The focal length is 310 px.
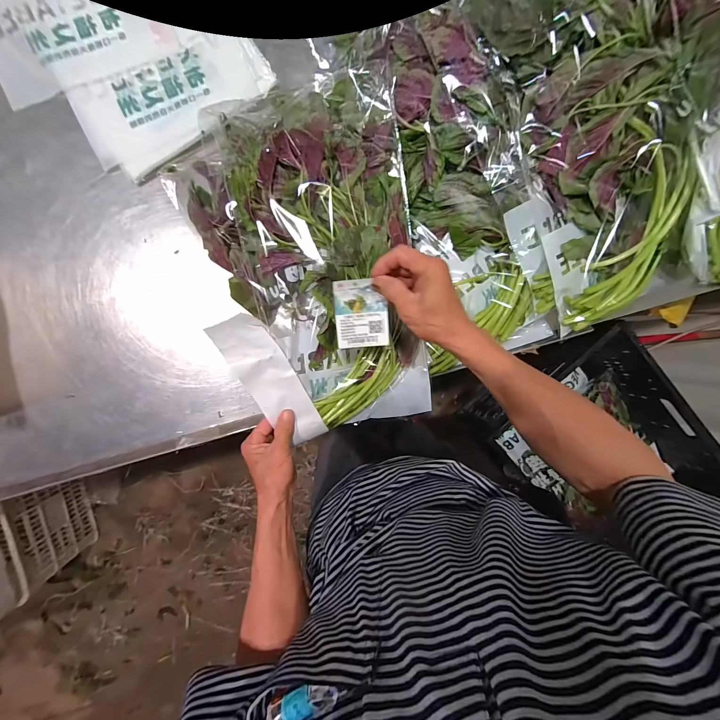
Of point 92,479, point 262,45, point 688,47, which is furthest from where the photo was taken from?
point 92,479

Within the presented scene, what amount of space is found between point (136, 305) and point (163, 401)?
5.96 inches

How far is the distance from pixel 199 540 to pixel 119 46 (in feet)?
4.91

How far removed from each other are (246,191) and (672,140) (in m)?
0.51

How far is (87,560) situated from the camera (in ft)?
4.02

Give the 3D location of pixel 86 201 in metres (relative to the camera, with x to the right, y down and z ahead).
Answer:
(-0.401, -0.232, 0.454)

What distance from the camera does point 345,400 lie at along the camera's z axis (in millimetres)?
444

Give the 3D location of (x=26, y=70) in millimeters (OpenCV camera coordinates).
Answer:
(-469, -407, 435)

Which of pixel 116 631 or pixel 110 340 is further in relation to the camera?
pixel 116 631

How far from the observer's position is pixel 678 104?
1.102 ft

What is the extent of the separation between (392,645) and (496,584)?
7.8 centimetres

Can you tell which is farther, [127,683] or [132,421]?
[127,683]

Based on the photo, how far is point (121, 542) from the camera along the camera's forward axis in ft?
4.08

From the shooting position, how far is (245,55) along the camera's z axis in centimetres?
44.8

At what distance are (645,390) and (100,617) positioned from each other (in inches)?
80.58

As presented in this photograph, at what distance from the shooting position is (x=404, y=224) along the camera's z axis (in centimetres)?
42.2

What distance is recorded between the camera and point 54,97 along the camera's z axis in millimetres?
438

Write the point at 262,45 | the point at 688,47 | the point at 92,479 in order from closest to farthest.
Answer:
the point at 688,47 < the point at 262,45 < the point at 92,479

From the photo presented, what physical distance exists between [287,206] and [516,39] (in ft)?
1.04

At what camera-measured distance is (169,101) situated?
0.45 m

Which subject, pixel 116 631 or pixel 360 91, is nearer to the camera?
pixel 360 91

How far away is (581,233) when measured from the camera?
0.41 metres

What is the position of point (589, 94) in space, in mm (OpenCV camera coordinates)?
(267, -309, 360)
